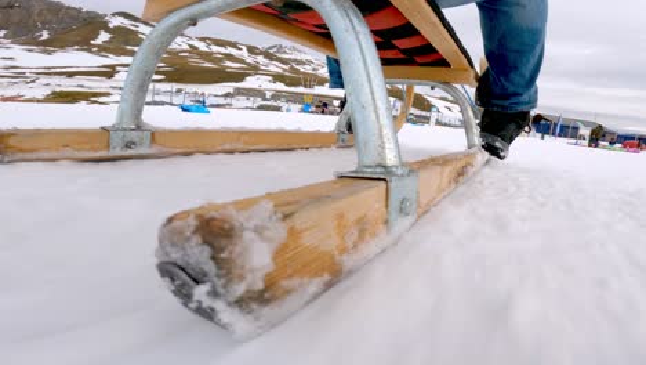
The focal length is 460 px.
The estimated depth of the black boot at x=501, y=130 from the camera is 109.4 cm.
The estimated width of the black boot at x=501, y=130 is 9.7 cm.
